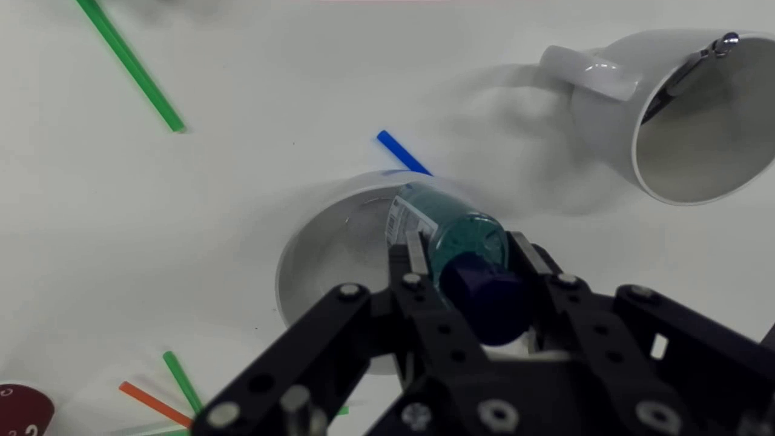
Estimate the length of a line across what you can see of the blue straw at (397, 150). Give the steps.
Physical span ≈ 4.5 cm
Edge pixels: (379, 133), (421, 173)
Apparent span = sqrt((421 - 379)^2 + (173 - 133)^2) = 58 px
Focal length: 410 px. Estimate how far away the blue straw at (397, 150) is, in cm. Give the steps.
Depth = focal length * physical span / apparent span = 410 * 4.5 / 58 = 31.8 cm
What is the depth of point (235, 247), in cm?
33.7
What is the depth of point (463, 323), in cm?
9.9
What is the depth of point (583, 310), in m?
0.10
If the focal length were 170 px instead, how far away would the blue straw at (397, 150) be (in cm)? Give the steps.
Depth = focal length * physical span / apparent span = 170 * 4.5 / 58 = 13.2 cm
